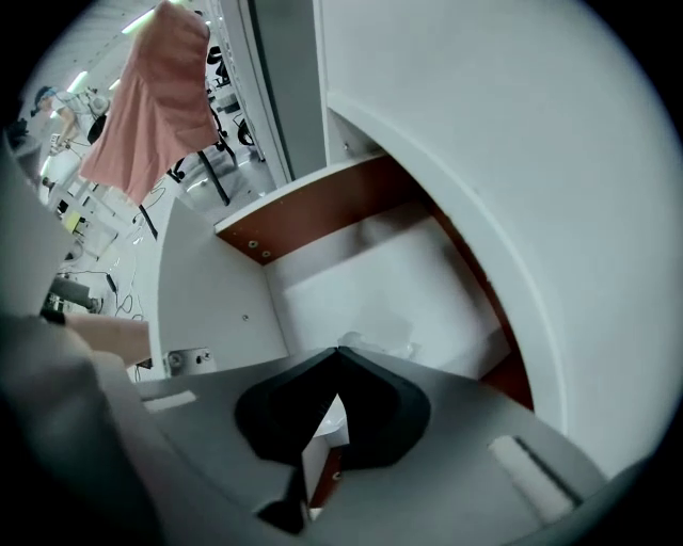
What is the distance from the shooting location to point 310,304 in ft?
0.69

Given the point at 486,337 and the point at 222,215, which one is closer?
the point at 486,337

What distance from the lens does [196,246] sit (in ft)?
0.39

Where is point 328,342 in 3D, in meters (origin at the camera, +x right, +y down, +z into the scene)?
(-0.017, 0.091, 0.190)

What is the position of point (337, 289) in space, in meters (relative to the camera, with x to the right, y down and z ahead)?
(-0.006, 0.026, 0.212)

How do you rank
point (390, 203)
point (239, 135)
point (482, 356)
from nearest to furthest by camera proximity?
point (482, 356) → point (390, 203) → point (239, 135)

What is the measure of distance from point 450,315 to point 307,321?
0.18 metres

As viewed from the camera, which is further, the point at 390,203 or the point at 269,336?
the point at 390,203

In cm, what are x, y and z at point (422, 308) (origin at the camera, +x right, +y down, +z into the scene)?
(9.8, 4.8, 18.4)

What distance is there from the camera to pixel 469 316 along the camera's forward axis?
168 mm

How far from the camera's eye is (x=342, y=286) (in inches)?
8.34

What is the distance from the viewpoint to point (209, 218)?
0.67 meters

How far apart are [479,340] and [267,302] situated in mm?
282

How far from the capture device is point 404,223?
0.23 m

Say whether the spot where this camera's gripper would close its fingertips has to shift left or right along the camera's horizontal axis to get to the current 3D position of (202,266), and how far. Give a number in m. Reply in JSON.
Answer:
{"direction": "left", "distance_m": 0.119}

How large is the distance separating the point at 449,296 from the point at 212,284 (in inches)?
10.28

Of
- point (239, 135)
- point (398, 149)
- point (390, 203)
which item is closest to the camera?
point (398, 149)

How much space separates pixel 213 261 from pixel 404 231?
24.0 cm

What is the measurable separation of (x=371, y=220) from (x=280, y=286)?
6.65 inches

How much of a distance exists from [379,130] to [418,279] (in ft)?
0.59

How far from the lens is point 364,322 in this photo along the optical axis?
0.630ft

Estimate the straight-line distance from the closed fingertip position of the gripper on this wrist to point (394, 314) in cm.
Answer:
10.9

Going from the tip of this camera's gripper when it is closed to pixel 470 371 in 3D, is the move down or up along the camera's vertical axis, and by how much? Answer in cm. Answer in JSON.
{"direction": "down", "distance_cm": 7.1}

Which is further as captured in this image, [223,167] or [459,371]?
[223,167]

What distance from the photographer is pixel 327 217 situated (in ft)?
0.68

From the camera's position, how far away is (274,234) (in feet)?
0.64

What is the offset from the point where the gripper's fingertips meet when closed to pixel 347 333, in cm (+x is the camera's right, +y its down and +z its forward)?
(1.4, 2.5, 8.4)
